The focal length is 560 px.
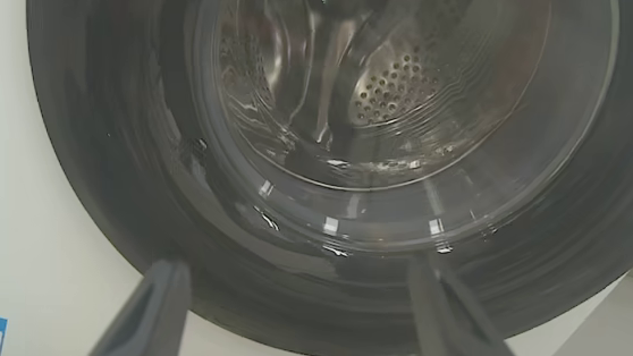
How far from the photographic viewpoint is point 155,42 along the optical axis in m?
0.37

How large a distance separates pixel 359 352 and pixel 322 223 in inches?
4.61

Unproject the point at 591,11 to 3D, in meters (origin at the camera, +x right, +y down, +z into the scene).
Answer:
(0.189, -0.113, 0.385)

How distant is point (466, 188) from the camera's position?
477 mm

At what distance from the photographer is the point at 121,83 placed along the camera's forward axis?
0.37 m

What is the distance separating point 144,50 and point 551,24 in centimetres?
28.2

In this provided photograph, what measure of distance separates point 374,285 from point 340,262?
0.114 feet

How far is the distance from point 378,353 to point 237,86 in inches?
10.09

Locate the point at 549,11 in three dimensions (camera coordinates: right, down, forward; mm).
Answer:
(165, -116, 397)

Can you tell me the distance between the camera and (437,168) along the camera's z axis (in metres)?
0.49

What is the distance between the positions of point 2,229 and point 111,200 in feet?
0.36

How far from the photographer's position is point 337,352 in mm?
480

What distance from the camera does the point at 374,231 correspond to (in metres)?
0.49

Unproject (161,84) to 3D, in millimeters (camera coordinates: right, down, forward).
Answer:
(-104, -62, 383)

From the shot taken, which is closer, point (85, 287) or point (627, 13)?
point (627, 13)

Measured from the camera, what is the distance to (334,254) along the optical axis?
1.531 feet

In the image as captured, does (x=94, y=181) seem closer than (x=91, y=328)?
Yes

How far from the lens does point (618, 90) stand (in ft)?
1.32

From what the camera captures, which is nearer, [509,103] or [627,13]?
[627,13]

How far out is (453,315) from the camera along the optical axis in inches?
3.48

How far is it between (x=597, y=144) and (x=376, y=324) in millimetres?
226
